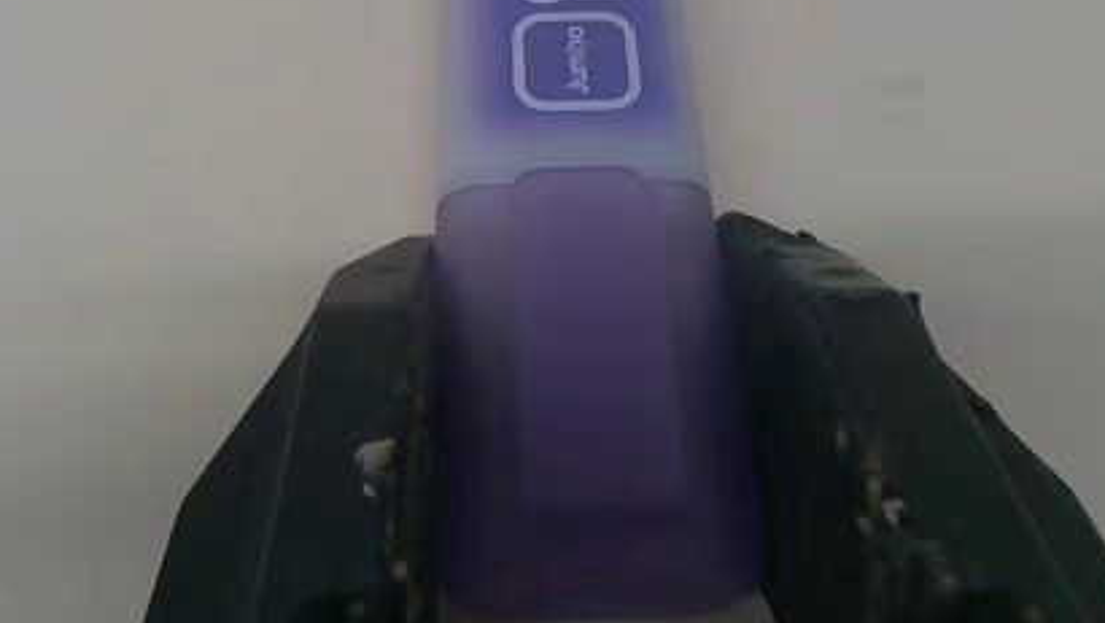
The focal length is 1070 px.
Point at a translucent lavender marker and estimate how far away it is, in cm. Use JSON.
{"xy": [596, 494], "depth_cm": 7.7}
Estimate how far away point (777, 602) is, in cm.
7.6
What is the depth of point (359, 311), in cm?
7.6
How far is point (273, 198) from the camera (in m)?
0.122
